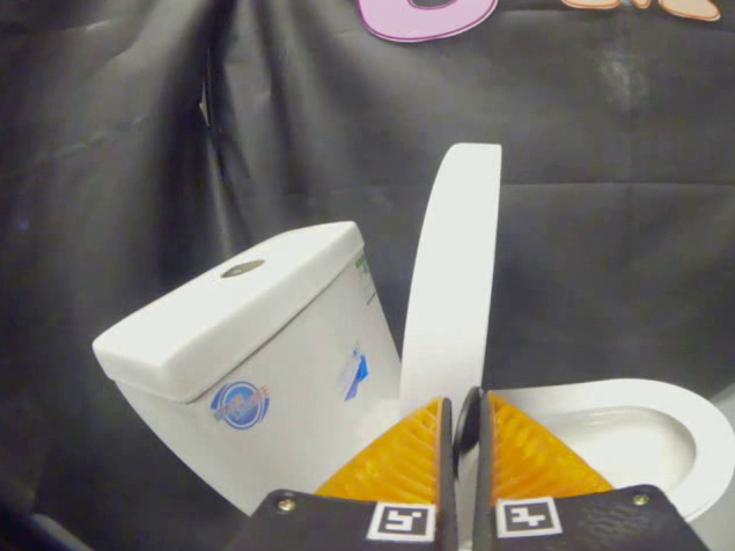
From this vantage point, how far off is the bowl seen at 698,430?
About 0.309 m
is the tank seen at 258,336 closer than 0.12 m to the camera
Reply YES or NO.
NO
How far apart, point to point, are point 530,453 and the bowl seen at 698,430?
About 0.455 m
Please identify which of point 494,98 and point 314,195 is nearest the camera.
Point 494,98
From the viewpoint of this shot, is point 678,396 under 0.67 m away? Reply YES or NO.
YES
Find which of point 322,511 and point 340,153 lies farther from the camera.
Point 340,153
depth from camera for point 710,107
About 0.421 m
